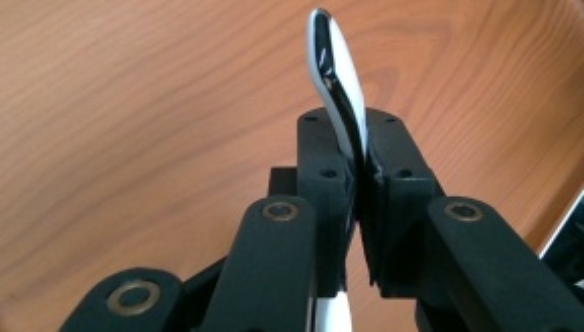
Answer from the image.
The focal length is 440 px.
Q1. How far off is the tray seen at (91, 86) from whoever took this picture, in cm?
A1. 17.1 centimetres

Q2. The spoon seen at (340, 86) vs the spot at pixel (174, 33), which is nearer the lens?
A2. the spoon seen at (340, 86)

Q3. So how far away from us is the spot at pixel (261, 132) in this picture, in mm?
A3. 194 millimetres

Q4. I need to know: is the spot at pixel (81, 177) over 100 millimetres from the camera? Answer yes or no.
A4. yes

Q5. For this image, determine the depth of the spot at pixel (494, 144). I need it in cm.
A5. 24.5 centimetres

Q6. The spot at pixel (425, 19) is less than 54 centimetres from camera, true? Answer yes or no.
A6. yes

